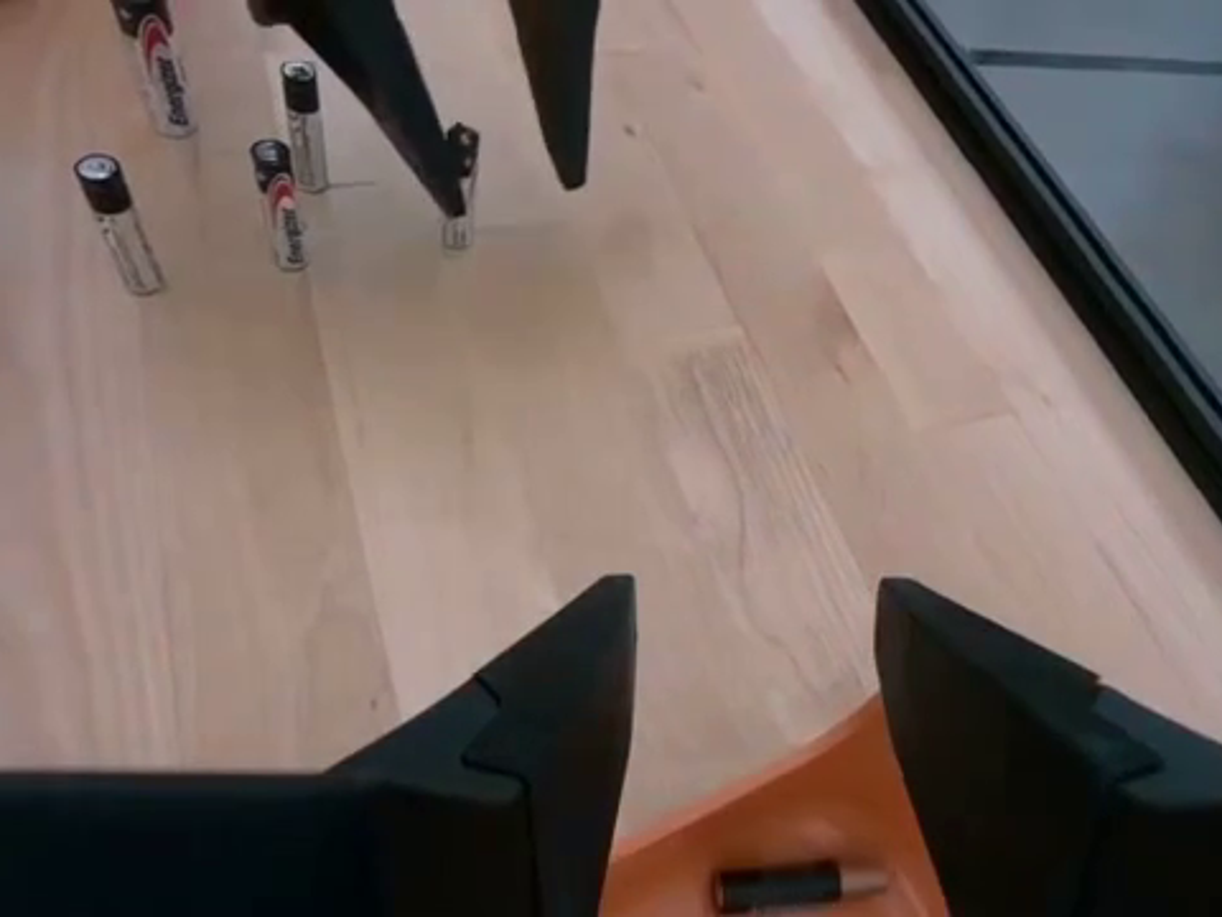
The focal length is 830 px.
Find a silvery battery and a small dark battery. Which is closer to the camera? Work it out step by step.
Silvery battery: at (304, 110), depth ≈ 24.0 cm
Small dark battery: at (268, 151), depth ≈ 21.8 cm
Compare the depths: 21.8 < 24.0
Closer: small dark battery
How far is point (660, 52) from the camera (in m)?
0.353
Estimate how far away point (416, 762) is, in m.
0.059
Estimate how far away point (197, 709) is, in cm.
18.1
